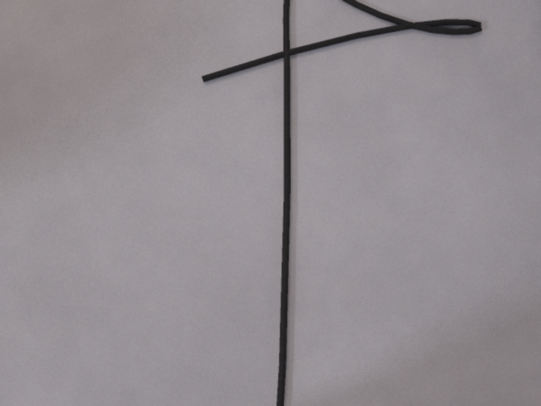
<question>What distance is the point at 283,239 from the camera at? Measure in cm. Digits only.</question>
<answer>29.4</answer>
<question>Find out if the point at 314,43 is farther than 40 centimetres from the camera
Return a boolean.</question>
<answer>false</answer>
<question>Depth to the point at 540,331, please. Measure in cm. Digits only.</question>
<answer>29.1</answer>
<question>Compute the norm of the vector from the point at 540,331 to the point at 216,382. Measure in cm. Digits only.</question>
<answer>13.9</answer>
<question>Estimate how far from the lens the point at 374,346 is. Measure in cm. Digits only.</question>
<answer>28.6</answer>
<question>Give an estimate of the distance between the point at 154,388 and the point at 314,43. Measure in cm. Digits only.</question>
<answer>17.0</answer>
<question>How far is the point at 374,346 away from the point at 283,239? Measure in cm. Digits only.</question>
<answer>5.9</answer>
